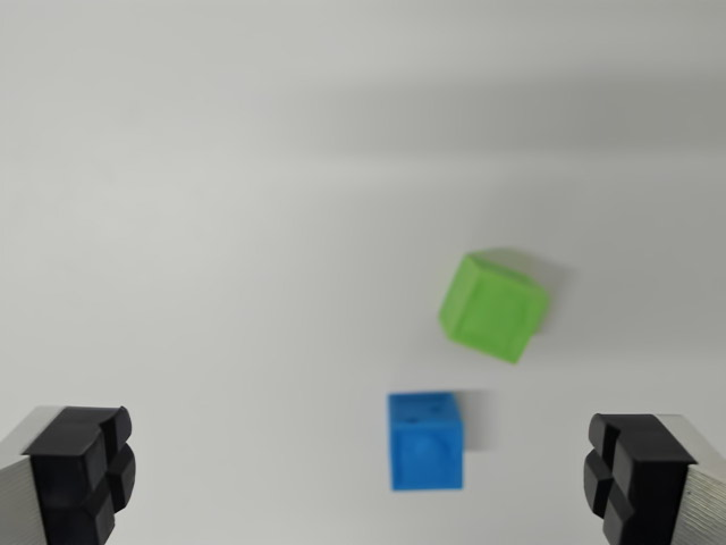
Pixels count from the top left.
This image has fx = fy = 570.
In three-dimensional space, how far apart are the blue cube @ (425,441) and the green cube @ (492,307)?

approx 4.4 inches

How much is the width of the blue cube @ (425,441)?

Just about 2.1 inches.

